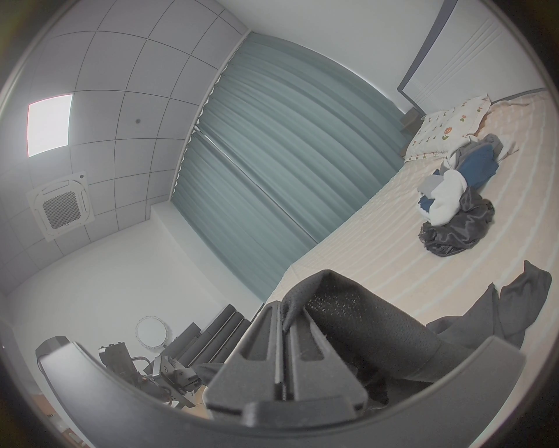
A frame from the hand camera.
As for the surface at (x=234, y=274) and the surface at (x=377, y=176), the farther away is the surface at (x=234, y=274).
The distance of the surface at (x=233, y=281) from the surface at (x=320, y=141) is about 2.56 meters.
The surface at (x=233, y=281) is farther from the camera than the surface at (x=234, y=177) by 0.61 meters.
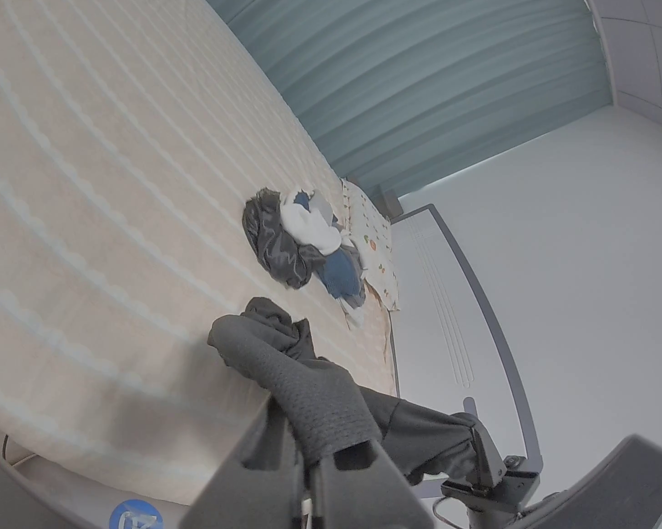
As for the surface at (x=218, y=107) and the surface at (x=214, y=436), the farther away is the surface at (x=218, y=107).
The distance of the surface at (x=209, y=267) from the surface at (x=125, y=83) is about 0.36 meters.
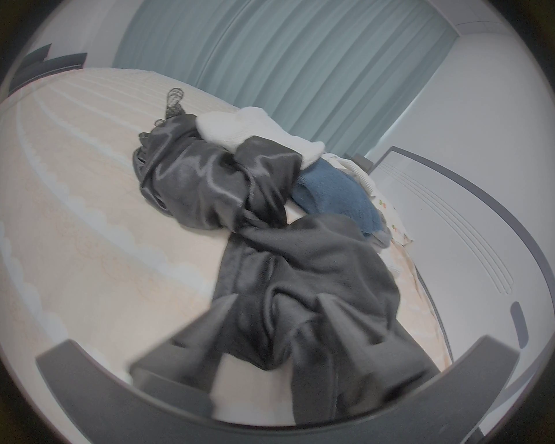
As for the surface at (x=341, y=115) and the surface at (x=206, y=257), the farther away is the surface at (x=341, y=115).
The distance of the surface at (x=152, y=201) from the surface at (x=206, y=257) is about 0.07 meters.
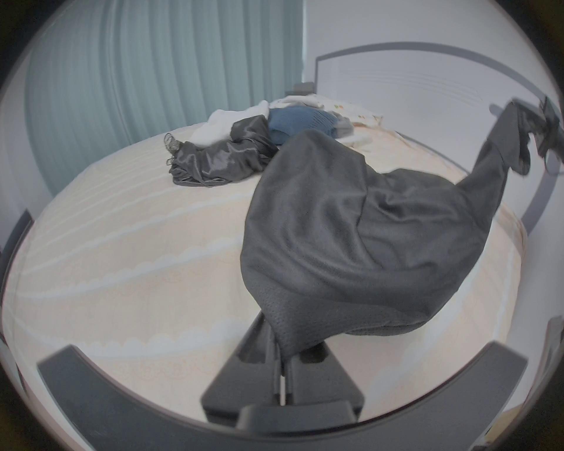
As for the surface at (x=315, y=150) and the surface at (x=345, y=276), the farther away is the surface at (x=315, y=150).
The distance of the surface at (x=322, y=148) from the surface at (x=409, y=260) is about 0.16 meters.
